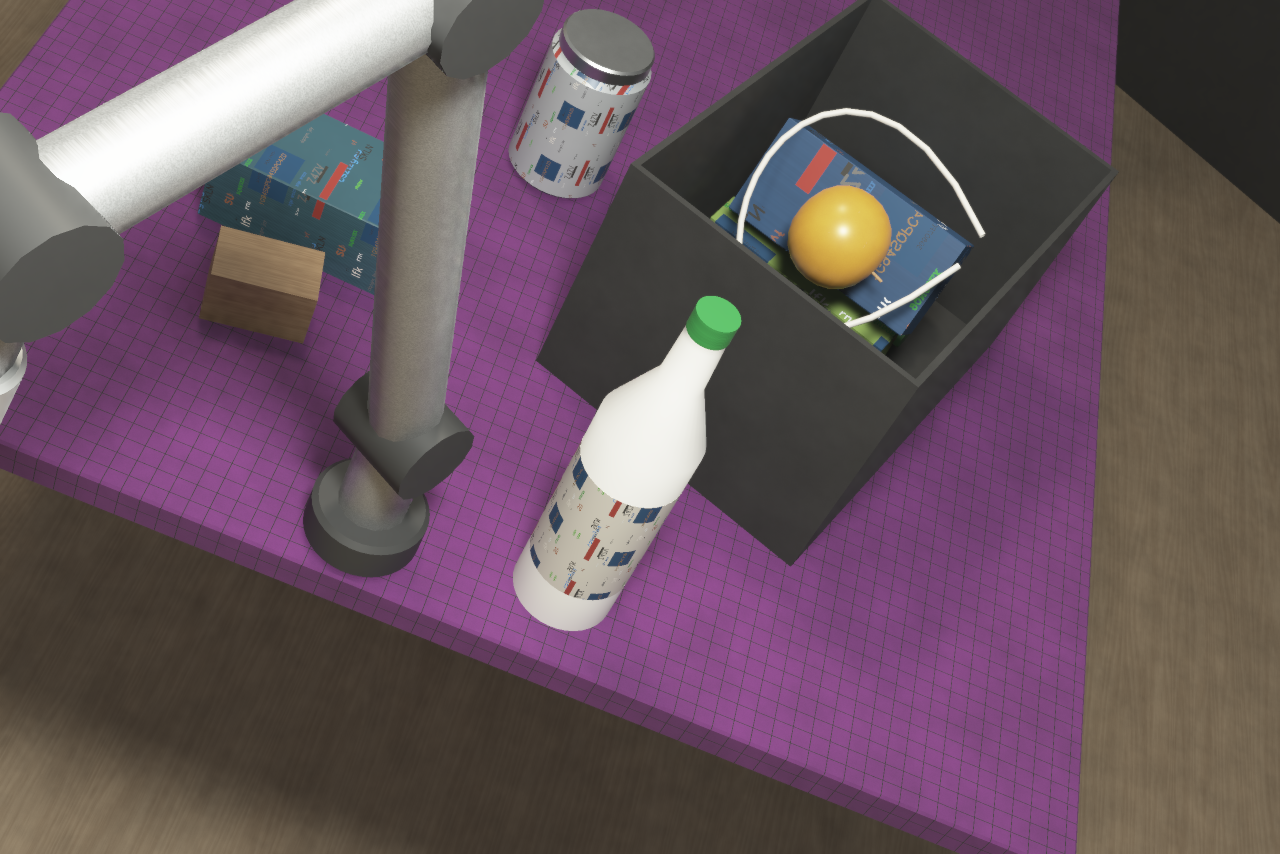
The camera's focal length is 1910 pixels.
Ranking the jar seen at column 582, row 103 and the bottle seen at column 624, row 479 by depth, the farther comes out as the jar.
Going straight from the block seen at column 262, row 285 to the bottle seen at column 624, row 479 covers 1.1 feet.
Depth-wise, the spot at pixel column 907, row 273 exceeds the spot at pixel column 377, row 506 by 0.7 feet.
A string stretched from the spot at pixel column 737, row 255 to the jar seen at column 582, row 103 would measure 0.9 feet.
The difference in camera distance, the block seen at column 262, row 285 minus the spot at pixel column 430, row 224, is 1.2 feet.
The range from the camera to the spot at pixel column 529, row 540 is 4.5 feet.
Of the spot at pixel column 864, row 603 and the spot at pixel column 222, row 801, the lower depth value goes to the spot at pixel column 864, row 603.
The spot at pixel column 737, row 255 has a depth from the camera of 4.4 feet.
